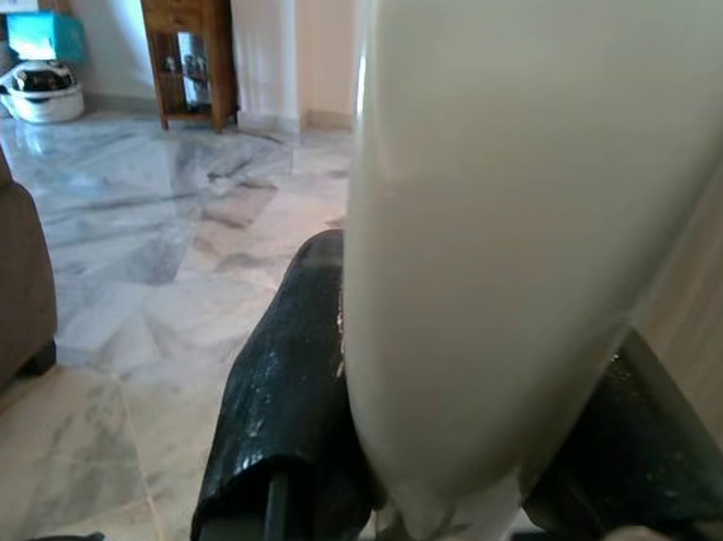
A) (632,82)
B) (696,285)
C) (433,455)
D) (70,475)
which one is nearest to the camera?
(632,82)

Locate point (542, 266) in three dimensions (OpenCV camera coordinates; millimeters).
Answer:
(21, 0, 61)

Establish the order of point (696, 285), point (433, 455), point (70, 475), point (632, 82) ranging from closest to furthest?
point (632, 82) < point (433, 455) < point (696, 285) < point (70, 475)

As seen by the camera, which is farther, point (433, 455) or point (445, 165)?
point (433, 455)

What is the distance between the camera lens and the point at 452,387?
72 mm

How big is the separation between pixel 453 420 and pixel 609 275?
30mm

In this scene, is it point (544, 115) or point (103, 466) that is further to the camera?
point (103, 466)

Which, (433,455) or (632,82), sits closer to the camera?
(632,82)

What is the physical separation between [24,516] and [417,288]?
106.0 cm

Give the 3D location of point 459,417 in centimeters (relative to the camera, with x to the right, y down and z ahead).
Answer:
(1.4, 2.1, 7.5)

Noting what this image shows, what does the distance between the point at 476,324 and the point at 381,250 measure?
0.051 feet

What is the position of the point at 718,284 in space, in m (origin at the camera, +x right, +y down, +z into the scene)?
(0.469, 0.018, 0.678)

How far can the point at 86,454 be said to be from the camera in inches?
37.98

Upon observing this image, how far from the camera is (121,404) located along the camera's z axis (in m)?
1.065

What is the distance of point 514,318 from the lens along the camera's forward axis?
6.5 centimetres

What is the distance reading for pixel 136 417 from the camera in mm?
1038

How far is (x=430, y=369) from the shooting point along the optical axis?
0.236 feet

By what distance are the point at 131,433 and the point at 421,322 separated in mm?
1087

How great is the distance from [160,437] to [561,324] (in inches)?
42.14

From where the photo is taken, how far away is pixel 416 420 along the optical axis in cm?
7.7

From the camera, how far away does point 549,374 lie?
0.069 metres

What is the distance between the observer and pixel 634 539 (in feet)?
0.244

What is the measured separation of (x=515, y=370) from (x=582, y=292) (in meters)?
0.014
